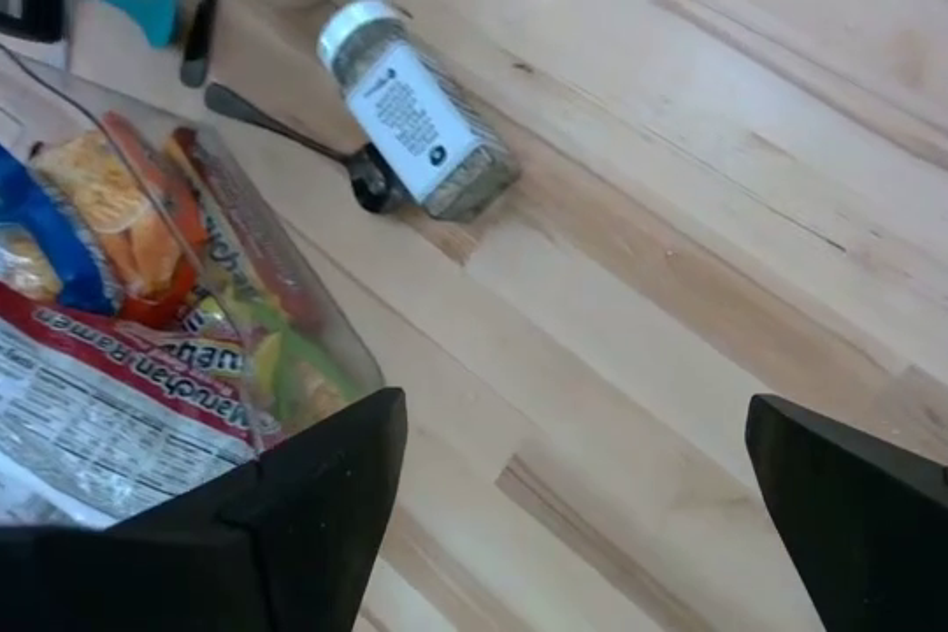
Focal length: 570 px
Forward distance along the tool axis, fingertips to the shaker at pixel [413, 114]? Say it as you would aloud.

one hundred eighty-one millimetres

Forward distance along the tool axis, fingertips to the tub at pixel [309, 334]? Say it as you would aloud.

two hundred three millimetres

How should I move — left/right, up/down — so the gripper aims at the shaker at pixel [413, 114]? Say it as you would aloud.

left: sixty-four millimetres; up: fifty-two millimetres

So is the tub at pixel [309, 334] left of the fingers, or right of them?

left

